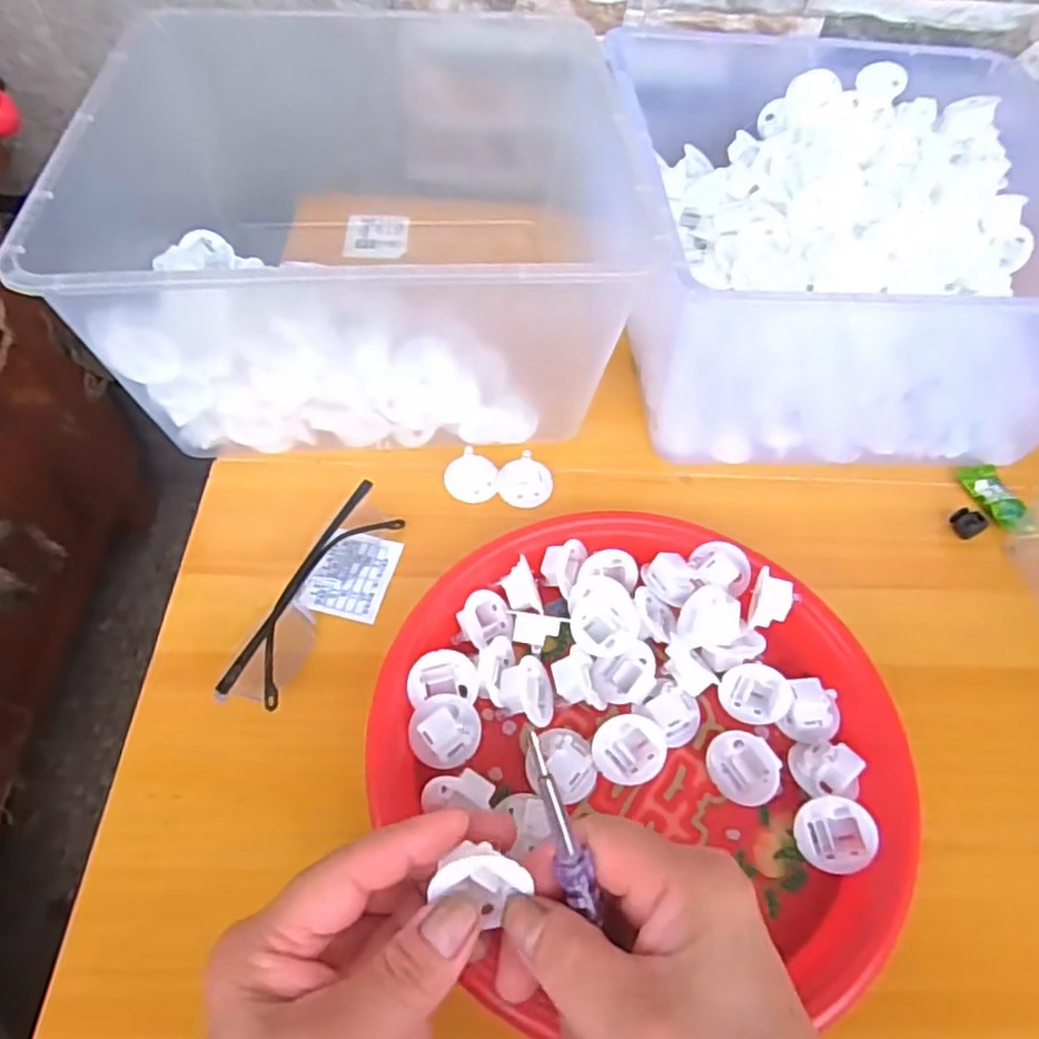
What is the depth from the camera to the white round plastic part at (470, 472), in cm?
42.3
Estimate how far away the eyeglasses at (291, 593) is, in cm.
36.6
